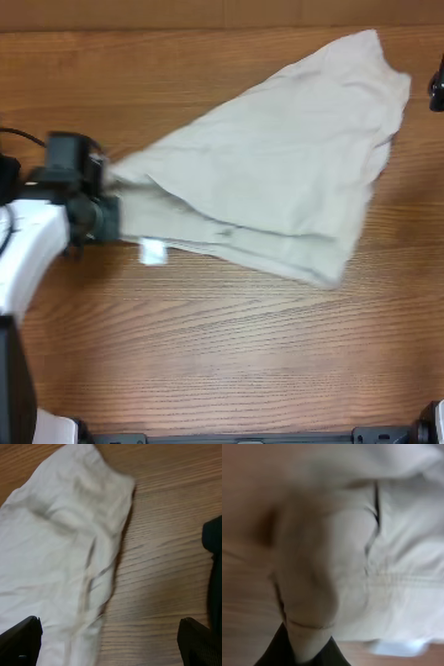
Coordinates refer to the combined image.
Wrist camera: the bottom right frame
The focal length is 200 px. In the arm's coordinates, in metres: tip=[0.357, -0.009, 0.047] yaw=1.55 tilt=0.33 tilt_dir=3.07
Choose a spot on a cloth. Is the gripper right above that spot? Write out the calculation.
Cloth: pixel (316, 567)
Going straight down, the gripper lands at: (302, 589)
Offset right in the picture ~ 0.011 m
Offset up in the picture ~ 0.018 m
Picture right, in the arm's axes = (cos(yaw), sin(yaw)) = (cos(1.55), sin(1.55)) = (0.021, 1.000)
Picture up, in the arm's axes = (-sin(yaw), cos(yaw)) = (-1.000, 0.021)
Move = offset right * picture right + offset up * picture up = 0.011 * (0.021, 1.000) + 0.018 * (-1.000, 0.021) = (-0.018, 0.011) m
Goal = tip + move = (0.357, -0.009) + (-0.018, 0.011) = (0.339, 0.002) m
Distance to move = sqrt((-0.018)**2 + 0.011**2) = 0.021 m
Lined up (within 0.02 m)? 0.021 >= 0.02, so no
